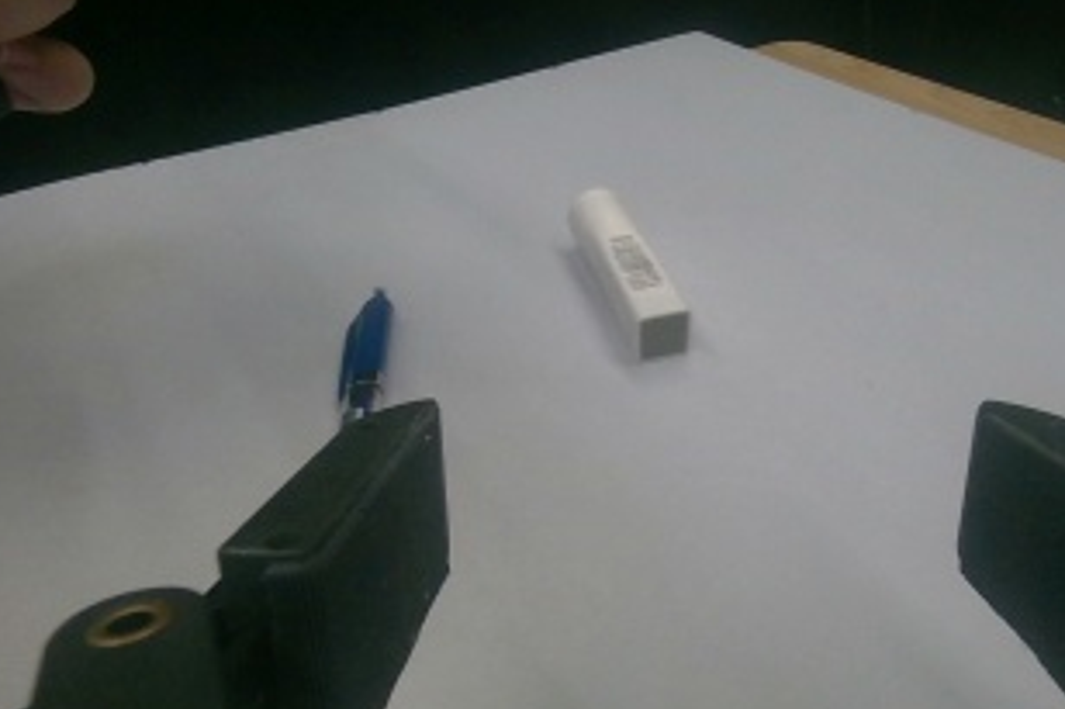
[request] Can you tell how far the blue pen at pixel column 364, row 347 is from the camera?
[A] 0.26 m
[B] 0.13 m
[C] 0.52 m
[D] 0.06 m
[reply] [A] 0.26 m
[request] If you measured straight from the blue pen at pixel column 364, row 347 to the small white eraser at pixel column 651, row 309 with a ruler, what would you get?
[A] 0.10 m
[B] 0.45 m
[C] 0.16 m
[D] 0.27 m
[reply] [A] 0.10 m
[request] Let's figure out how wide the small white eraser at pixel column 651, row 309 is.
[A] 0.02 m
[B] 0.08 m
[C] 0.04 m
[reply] [A] 0.02 m
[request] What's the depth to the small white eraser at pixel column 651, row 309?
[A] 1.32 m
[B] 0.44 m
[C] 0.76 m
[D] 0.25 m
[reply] [D] 0.25 m
